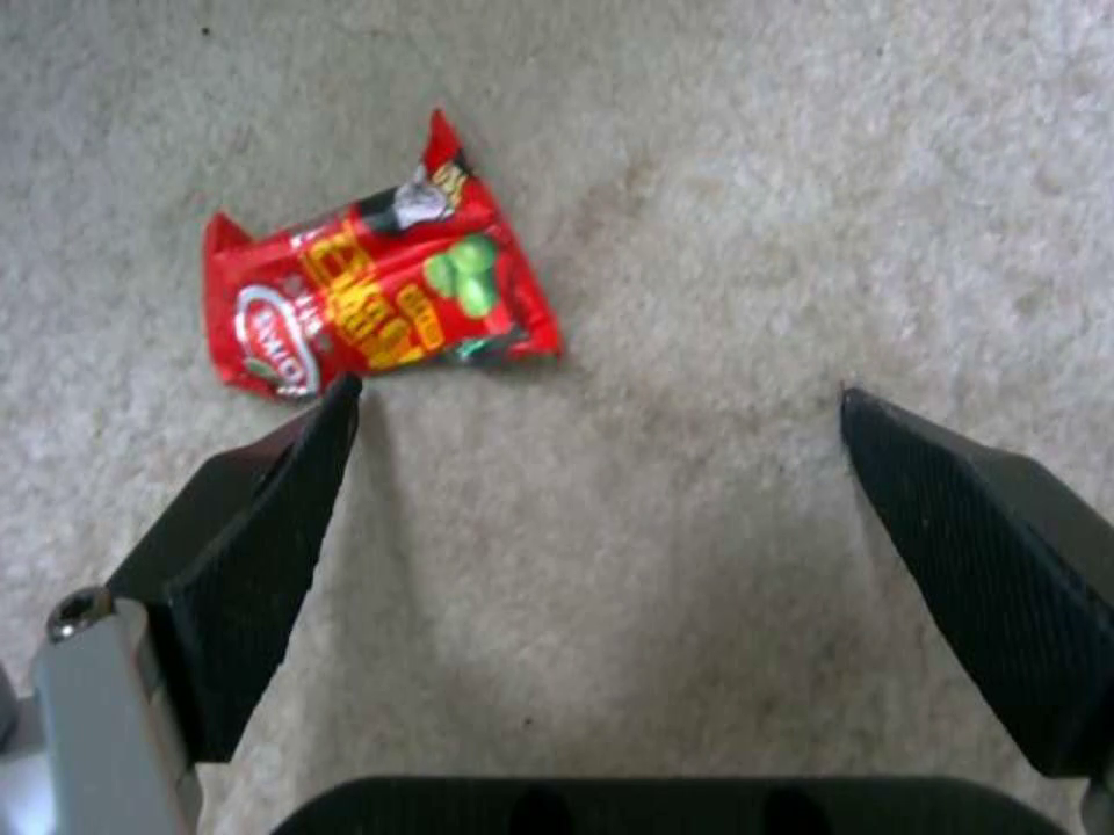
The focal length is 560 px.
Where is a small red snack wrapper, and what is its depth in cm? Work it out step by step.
Location: (416, 274)
Opposite edges: (214, 365), (509, 226)
Span in the image = sqrt((509 - 214)^2 + (365 - 226)^2) = 326 px
Real span: about 7.5 cm
Distance = focal length * real span / span in the image = 560 * 7.5 / 326 = 12.9 cm
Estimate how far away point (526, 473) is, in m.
0.135
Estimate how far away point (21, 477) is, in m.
0.144
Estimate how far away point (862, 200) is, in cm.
13.7
